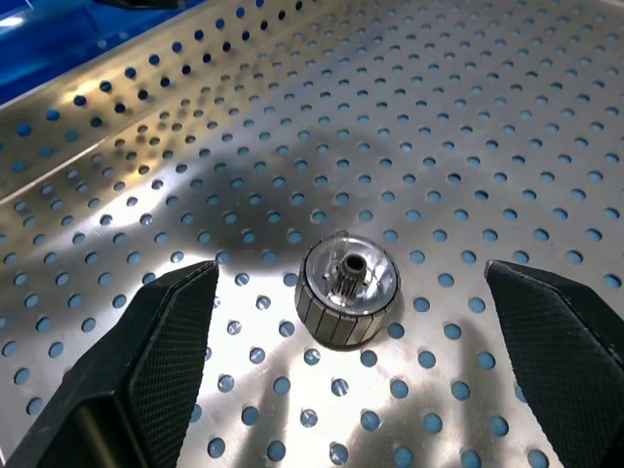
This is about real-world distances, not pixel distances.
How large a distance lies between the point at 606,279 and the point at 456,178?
0.236 ft

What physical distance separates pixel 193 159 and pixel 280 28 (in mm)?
119

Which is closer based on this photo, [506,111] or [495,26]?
[506,111]

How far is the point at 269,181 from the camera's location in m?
0.190

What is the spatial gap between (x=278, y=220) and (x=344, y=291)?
5.9 centimetres

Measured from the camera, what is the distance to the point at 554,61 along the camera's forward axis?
21.8 cm

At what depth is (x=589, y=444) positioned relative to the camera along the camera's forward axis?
6.4 cm

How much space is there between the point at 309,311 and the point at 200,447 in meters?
0.059

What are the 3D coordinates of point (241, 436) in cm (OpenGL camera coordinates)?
(-2.3, -6.9, -12.9)

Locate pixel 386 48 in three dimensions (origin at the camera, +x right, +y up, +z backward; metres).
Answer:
(0.049, 0.116, -0.238)

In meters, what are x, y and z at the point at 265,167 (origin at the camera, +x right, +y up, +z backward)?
(-0.022, 0.034, -0.197)

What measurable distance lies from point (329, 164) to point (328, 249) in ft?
0.227

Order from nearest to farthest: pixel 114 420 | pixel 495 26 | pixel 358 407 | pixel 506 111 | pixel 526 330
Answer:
pixel 114 420
pixel 526 330
pixel 358 407
pixel 506 111
pixel 495 26

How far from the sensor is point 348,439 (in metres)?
0.126

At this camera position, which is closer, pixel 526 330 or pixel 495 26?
pixel 526 330

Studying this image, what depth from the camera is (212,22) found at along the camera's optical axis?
223mm

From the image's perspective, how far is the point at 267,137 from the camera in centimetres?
20.9

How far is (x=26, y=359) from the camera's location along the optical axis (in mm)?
150

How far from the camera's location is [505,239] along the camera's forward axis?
16.1cm

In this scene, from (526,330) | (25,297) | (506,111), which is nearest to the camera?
(526,330)

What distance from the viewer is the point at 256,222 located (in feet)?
0.581

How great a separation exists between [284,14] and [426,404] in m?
0.245

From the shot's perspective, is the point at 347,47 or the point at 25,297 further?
the point at 347,47
